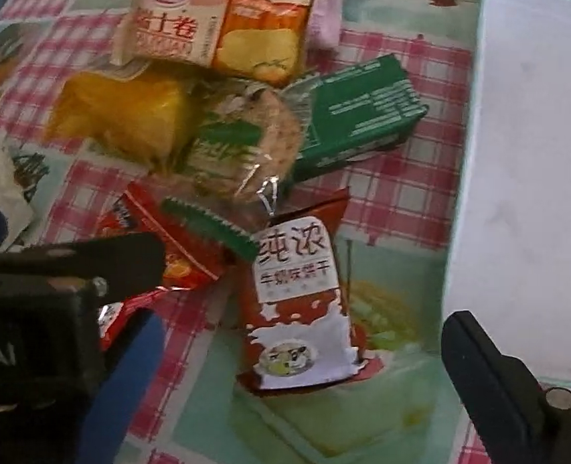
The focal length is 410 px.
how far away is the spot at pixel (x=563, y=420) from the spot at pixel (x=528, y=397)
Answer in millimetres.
Straight line: 10mm.
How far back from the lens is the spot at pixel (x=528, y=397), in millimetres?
Around 71mm.
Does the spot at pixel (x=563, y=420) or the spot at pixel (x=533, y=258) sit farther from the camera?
Looks like the spot at pixel (x=533, y=258).
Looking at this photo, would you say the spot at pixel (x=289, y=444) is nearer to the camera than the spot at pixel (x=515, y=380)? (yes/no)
No
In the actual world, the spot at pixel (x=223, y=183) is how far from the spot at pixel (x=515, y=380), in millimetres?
Approximately 121mm.
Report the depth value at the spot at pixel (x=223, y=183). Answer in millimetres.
The spot at pixel (x=223, y=183) sits about 157mm away.
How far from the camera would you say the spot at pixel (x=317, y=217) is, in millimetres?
About 171mm from the camera.
